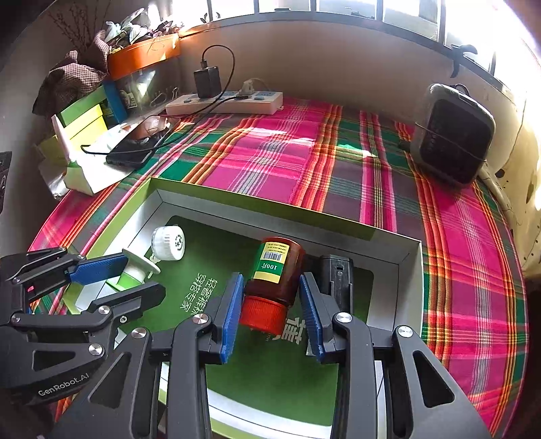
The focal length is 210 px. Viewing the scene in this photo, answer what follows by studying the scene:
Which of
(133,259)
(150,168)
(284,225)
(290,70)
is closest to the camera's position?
(133,259)

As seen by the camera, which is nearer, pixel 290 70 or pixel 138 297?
pixel 138 297

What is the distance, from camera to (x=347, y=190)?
202 millimetres

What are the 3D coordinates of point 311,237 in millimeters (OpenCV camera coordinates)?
(32, 8, 154)

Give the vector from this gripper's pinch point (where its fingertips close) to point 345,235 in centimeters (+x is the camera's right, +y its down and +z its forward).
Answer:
(5.3, -3.0, 1.2)

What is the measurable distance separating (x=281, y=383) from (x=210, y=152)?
10.29 inches

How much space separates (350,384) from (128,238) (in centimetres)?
20.0

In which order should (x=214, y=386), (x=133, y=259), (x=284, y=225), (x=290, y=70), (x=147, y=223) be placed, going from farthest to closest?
(x=290, y=70) > (x=147, y=223) > (x=284, y=225) > (x=133, y=259) > (x=214, y=386)

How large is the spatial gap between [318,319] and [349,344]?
0.060 ft

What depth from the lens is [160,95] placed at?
0.448m

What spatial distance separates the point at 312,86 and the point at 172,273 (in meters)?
0.452

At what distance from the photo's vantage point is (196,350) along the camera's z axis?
0.060 meters

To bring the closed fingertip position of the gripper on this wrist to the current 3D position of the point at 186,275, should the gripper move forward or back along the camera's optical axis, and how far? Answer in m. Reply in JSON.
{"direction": "forward", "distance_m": 0.019}

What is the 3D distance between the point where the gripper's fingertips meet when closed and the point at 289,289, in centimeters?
2.1

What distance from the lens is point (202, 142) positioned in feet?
0.883

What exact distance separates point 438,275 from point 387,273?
59 millimetres

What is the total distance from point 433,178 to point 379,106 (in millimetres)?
227

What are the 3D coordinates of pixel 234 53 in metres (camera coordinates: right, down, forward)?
(-0.086, -0.430, 0.378)

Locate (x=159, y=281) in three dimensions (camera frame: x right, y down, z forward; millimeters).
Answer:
(-87, 43, 145)

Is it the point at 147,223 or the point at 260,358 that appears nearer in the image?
the point at 260,358

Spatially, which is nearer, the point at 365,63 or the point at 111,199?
the point at 111,199

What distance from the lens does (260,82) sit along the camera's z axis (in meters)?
0.364

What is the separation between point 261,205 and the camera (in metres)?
0.151

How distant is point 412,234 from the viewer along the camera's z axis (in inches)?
6.52

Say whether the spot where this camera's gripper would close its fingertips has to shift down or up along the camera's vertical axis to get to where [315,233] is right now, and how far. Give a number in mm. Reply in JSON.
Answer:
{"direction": "up", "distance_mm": 32}

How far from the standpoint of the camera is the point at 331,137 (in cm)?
27.3

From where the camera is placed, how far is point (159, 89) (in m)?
0.432
